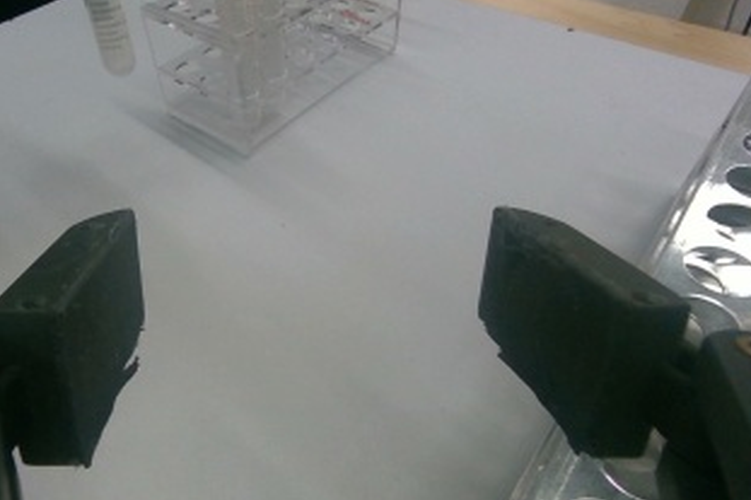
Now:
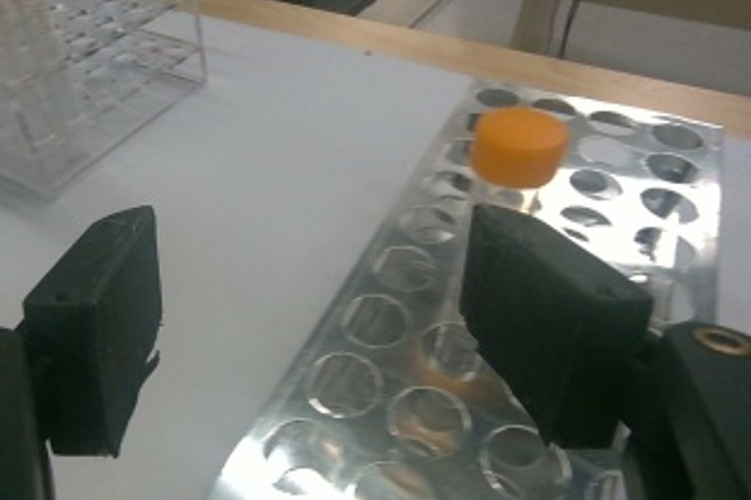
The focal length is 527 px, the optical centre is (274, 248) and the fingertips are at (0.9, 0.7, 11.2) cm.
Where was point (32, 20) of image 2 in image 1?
out of view
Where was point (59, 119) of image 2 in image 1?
[264, 76]
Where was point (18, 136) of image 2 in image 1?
[227, 90]
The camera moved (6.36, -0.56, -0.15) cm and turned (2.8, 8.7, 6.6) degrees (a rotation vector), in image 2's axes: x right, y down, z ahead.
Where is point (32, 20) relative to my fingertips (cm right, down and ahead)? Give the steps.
Same point in image 1: out of view, so can't triangulate
Depth by eye ≈ 27.1 cm
Right of the camera ≈ -12.6 cm
Down from the camera ≈ -11.8 cm
From the fingertips = (right, down, depth) − fingertips = (-12.6, -11.8, 27.1) − (0.9, 0.7, 11.2) = (-13.5, -12.5, 15.9) cm
Would closing now pinch that exact spot? no
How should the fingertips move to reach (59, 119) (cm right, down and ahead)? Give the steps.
Same point in image 1: (264, 76)
Lens distortion: small
With the camera's turn undone = (264, 76) rotated by (-2.8, -8.7, -6.6) degrees = (166, 108)
Parallax in x = 166 − 59 = 107 px
Pixels from centre = 166 − 274 = -108 px
Depth = (focal length × move right − pixels from centre × move ahead) / parallax = (527 × 6.36 − (-108) × (-0.15)) / 107 = (3351.72 − 16.2) / 107 = 3335.52 / 107 = 31.2 cm
Right of the camera = (x − centre x) × depth / focal length = (59 − 274) × 31.2 / 527 = -12.7 cm
Down from the camera = (y − centre y) × depth / focal length = (119 − 248) × 31.2 / 527 = -7.6 cm
From the fingertips = (right, down, depth) − fingertips = (-12.7, -7.6, 31.2) − (0.9, 0.7, 11.2) = (-13.6, -8.3, 20.0) cm
Would closing now pinch that exact spot? no
